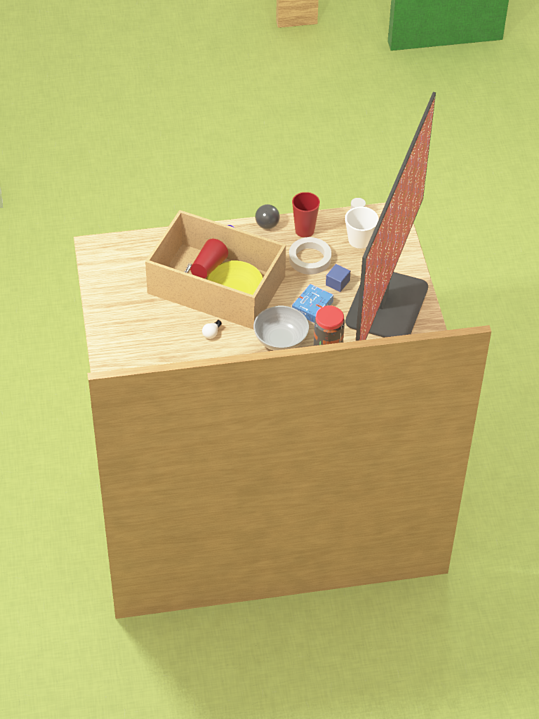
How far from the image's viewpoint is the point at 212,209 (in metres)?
5.432

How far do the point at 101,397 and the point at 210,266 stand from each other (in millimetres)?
606

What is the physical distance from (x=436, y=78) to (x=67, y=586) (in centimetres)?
242.0

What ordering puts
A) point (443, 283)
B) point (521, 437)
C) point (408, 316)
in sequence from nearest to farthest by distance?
point (408, 316) → point (521, 437) → point (443, 283)

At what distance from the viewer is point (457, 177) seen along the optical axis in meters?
5.543

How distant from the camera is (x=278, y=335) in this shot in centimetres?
412.1

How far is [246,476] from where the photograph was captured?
402.5 centimetres

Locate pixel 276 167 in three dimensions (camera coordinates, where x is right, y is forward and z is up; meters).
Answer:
(0.023, 5.564, 0.652)

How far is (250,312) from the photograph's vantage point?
4094 mm

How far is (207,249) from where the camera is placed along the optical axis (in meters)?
4.182

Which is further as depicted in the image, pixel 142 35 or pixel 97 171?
pixel 142 35

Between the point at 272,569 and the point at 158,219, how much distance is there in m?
1.497

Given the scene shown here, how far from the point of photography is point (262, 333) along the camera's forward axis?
13.503 feet

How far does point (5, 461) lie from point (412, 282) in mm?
1347

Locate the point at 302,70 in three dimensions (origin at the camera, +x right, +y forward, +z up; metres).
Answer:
(0.117, 5.887, 1.038)

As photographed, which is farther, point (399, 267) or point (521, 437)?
point (521, 437)

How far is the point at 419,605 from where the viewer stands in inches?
175.98
